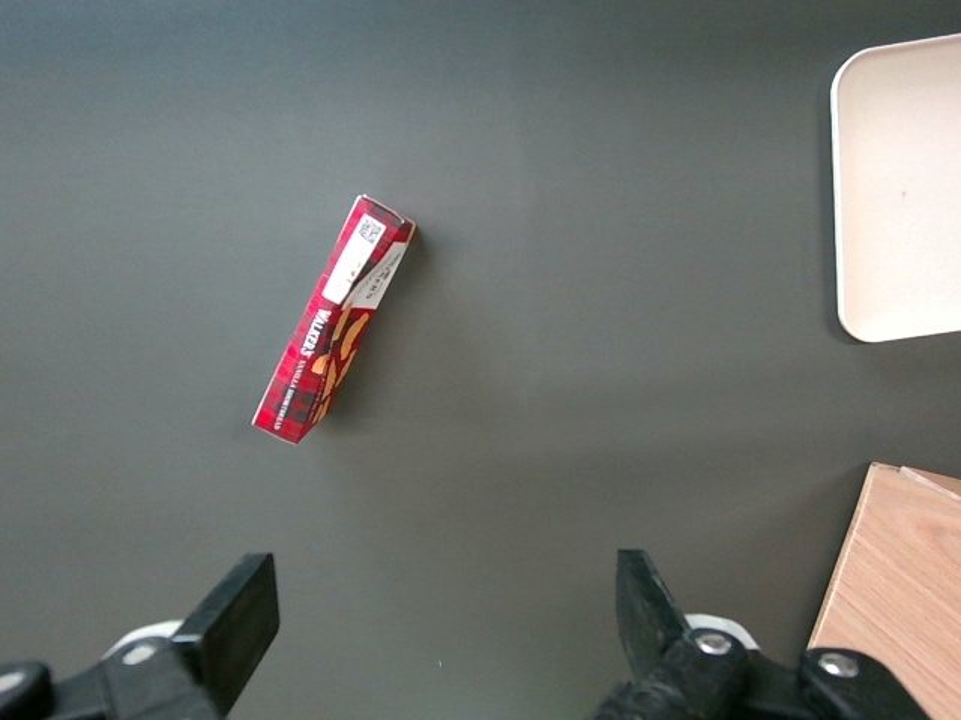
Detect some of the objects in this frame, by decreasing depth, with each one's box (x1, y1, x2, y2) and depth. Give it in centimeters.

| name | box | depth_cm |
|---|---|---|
| white plastic tray | [832, 34, 961, 342] | 52.2 |
| red cookie box | [252, 195, 416, 444] | 44.2 |

